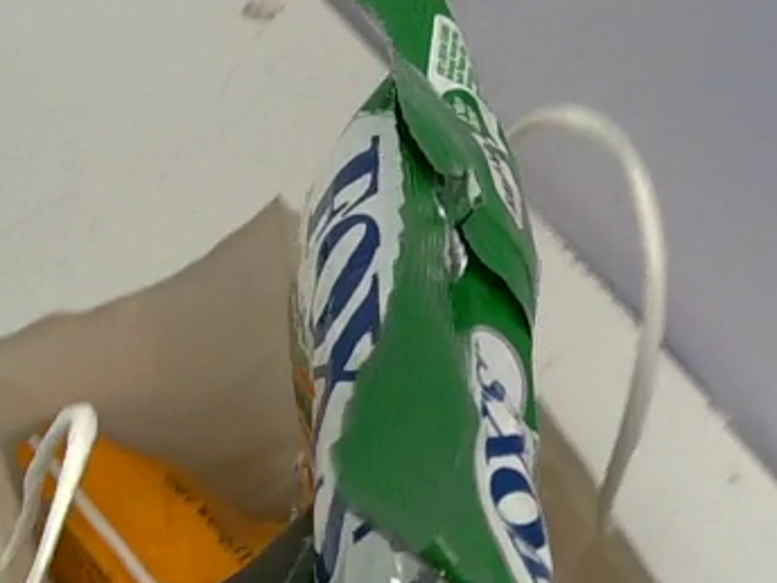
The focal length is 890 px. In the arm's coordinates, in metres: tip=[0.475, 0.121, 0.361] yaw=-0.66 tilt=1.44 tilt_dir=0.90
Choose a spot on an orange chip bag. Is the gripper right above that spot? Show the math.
Orange chip bag: at (129, 541)
Going straight down, the gripper lands at: (396, 516)
Offset right in the image ≈ -0.083 m
Offset up in the image ≈ 0.065 m, after correcting for the viewing angle (in raw pixels, the point is below the landing spot)
Image right, in the arm's axes = (cos(yaw), sin(yaw)) = (cos(-0.66), sin(-0.66)) = (0.790, -0.613)
Image up, in the arm's axes = (-sin(yaw), cos(yaw)) = (0.613, 0.790)
Move = offset right × image right + offset up × image up = -0.083 × (0.790, -0.613) + 0.065 × (0.613, 0.790) = (-0.026, 0.102) m
Target = tip + move = (0.475, 0.121) + (-0.026, 0.102) = (0.449, 0.223) m
Distance to move = √((-0.026)² + 0.102²) = 0.105 m
Lined up (within 0.02 m)? 0.105 ≥ 0.02, so no
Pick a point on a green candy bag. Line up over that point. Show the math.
Green candy bag: at (412, 383)
Going straight down, the gripper lands at: (396, 516)
Offset right in the image ≈ -0.004 m
Offset up in the image ≈ -0.016 m, after correcting for the viewing angle (in raw pixels, the point is above the landing spot)
Image right, in the arm's axes = (cos(yaw), sin(yaw)) = (cos(-0.66), sin(-0.66)) = (0.790, -0.613)
Image up, in the arm's axes = (-sin(yaw), cos(yaw)) = (0.613, 0.790)
Move = offset right × image right + offset up × image up = -0.004 × (0.790, -0.613) + (-0.016) × (0.613, 0.790) = (-0.013, -0.010) m
Target = tip + move = (0.475, 0.121) + (-0.013, -0.010) = (0.462, 0.111) m
Distance to move = √((-0.013)² + (-0.010)²) = 0.016 m
Lined up before the move (within 0.02 m)? 0.016 < 0.02, so yes
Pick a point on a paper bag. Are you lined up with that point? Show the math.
Paper bag: at (141, 349)
Going straight down, the gripper lands at: (396, 516)
Offset right in the image ≈ -0.072 m
Offset up in the image ≈ 0.092 m
Image right, in the arm's axes = (cos(yaw), sin(yaw)) = (cos(-0.66), sin(-0.66)) = (0.790, -0.613)
Image up, in the arm's axes = (-sin(yaw), cos(yaw)) = (0.613, 0.790)
Move = offset right × image right + offset up × image up = -0.072 × (0.790, -0.613) + 0.092 × (0.613, 0.790) = (0.000, 0.117) m
Target = tip + move = (0.475, 0.121) + (0.000, 0.117) = (0.475, 0.238) m
Distance to move = √(0.000² + 0.117²) = 0.117 m
Lined up (within 0.02 m)? 0.117 ≥ 0.02, so no
